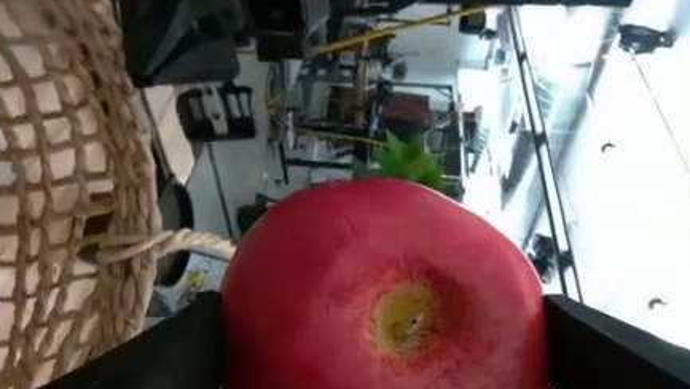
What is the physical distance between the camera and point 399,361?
91mm

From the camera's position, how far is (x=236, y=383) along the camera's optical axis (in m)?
0.094

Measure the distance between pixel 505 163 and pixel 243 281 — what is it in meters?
5.250

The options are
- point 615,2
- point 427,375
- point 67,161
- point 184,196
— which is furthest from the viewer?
point 615,2

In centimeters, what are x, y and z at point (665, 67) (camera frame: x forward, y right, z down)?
(367.5, 226.4, -89.1)

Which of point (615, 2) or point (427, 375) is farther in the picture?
point (615, 2)

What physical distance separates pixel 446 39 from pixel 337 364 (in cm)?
548.0

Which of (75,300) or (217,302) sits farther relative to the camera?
(75,300)

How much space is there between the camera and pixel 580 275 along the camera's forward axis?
4.138 meters

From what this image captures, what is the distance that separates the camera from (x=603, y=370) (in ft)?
0.270

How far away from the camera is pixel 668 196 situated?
135.43 inches

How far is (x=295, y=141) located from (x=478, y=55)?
2049mm

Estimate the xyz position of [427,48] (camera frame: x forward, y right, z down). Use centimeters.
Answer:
(530.9, 84.0, -147.2)

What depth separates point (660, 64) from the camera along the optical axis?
3.726 metres

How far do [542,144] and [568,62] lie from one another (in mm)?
767

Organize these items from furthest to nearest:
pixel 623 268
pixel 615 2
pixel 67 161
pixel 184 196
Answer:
pixel 623 268
pixel 615 2
pixel 184 196
pixel 67 161

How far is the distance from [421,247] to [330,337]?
24 mm

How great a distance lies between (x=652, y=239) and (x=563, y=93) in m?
1.665

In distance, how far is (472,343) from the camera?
0.093m

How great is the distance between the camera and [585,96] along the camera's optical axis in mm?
4424

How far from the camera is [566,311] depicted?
3.72 inches

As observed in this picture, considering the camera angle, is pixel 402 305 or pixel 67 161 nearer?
pixel 402 305

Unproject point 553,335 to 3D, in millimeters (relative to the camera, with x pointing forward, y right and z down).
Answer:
(97, 40, 27)
